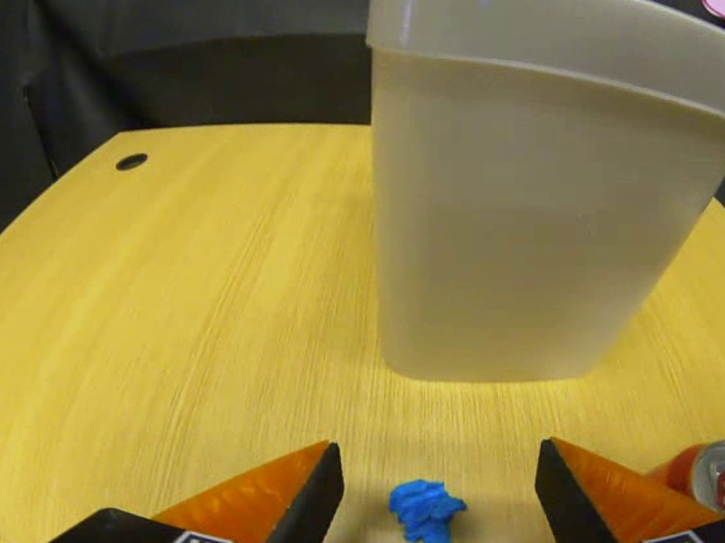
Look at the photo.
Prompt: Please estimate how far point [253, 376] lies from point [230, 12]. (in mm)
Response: 607

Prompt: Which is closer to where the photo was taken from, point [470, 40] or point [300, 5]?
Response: point [470, 40]

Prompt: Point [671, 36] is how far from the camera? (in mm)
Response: 94

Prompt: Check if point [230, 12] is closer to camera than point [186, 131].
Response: Yes

